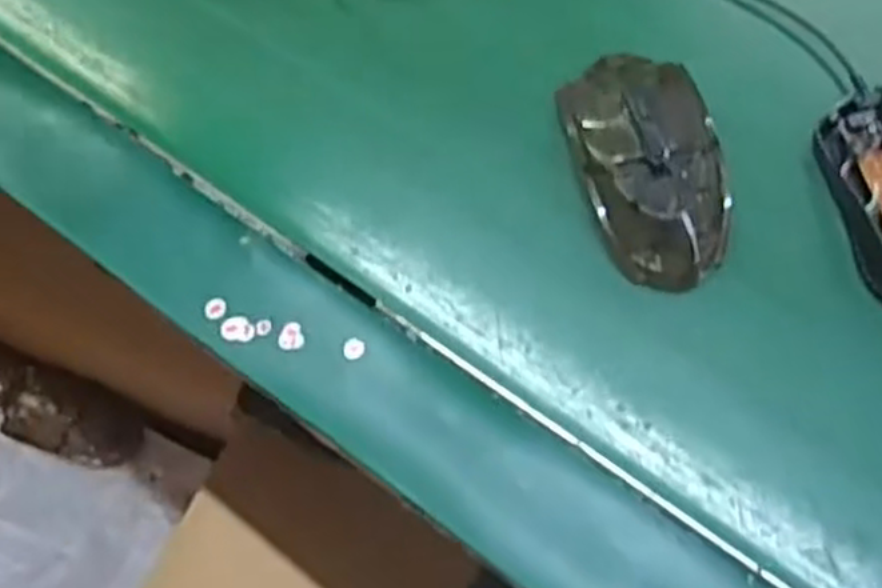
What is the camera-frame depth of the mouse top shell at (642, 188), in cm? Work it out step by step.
Edge pixels: (606, 55), (690, 290)
True size across the view ≈ 10.7 cm
Size in the image = sqrt((690 - 606)^2 + (290 - 55)^2) = 250 px
Focal length ≈ 990 px
Depth = focal length * true size / size in the image = 990 * 10.7 / 250 = 42.4 cm
